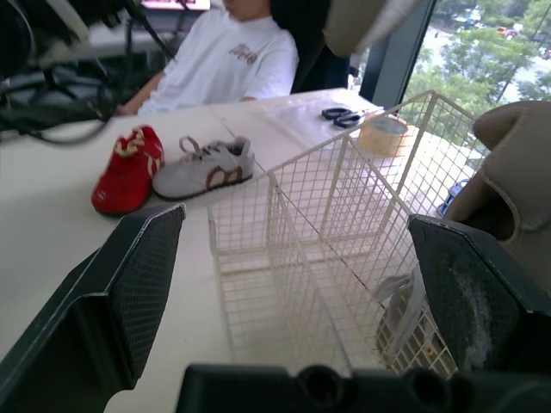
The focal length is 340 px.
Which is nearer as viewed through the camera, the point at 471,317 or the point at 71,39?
the point at 471,317

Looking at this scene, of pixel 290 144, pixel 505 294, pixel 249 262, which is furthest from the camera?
pixel 290 144

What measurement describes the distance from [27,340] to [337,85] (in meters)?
1.102

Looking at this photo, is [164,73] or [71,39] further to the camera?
[164,73]

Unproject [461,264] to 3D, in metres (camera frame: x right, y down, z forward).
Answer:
(0.042, 0.013, 0.075)

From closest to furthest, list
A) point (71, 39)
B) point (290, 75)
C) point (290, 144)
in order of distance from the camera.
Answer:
point (71, 39), point (290, 144), point (290, 75)

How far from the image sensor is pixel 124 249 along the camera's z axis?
0.068m

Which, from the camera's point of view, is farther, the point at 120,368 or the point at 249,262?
the point at 249,262

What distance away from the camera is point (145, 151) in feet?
1.645

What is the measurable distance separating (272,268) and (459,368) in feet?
1.092

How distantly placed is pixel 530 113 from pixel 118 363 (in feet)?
0.591

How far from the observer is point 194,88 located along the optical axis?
94.7 cm

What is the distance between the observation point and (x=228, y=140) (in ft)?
2.131

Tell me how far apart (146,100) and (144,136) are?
50.8 centimetres

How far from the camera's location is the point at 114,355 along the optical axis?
6.3 centimetres

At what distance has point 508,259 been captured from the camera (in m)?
0.068

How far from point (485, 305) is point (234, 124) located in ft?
2.239

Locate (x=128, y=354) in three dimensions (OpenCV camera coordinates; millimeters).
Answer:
(-28, 29, 65)

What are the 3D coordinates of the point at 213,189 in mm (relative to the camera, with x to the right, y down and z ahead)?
(-94, -25, 514)

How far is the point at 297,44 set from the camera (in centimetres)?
95.9

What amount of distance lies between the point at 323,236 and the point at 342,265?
1.93 inches

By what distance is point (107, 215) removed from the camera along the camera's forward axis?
0.463 m

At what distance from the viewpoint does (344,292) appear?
0.375 m
